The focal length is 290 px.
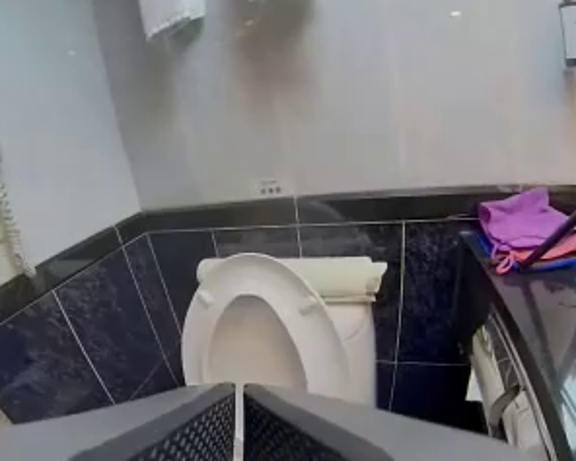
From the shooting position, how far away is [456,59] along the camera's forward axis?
47.3cm

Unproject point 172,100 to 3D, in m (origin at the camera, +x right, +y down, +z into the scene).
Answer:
(-0.271, -0.317, 0.636)

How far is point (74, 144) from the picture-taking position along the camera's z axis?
571mm

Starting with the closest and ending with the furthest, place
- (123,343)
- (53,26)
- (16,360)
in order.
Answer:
(16,360)
(53,26)
(123,343)

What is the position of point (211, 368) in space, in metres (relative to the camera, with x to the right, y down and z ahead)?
(-0.167, 0.315, 0.610)

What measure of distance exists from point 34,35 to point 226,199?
606mm

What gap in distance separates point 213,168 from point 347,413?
0.663 meters

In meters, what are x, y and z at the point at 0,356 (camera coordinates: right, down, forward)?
(-0.540, 0.247, 0.375)

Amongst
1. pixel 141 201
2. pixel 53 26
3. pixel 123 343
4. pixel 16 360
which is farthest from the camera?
pixel 141 201

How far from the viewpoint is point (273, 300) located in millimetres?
508

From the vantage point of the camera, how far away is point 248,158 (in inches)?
25.55

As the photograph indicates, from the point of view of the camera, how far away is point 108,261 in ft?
2.180

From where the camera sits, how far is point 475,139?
518 millimetres

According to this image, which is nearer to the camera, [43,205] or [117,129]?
[43,205]

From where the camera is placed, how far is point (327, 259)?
0.650 metres

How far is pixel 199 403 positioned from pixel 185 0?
0.632 m

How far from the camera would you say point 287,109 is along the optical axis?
0.587 m

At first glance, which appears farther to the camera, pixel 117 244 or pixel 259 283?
pixel 117 244

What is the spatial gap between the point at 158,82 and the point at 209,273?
0.481 m

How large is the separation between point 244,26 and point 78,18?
18.01 inches

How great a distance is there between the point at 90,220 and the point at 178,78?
40.6cm

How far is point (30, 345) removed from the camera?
0.439 meters

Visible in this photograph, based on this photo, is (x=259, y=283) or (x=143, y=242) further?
(x=143, y=242)
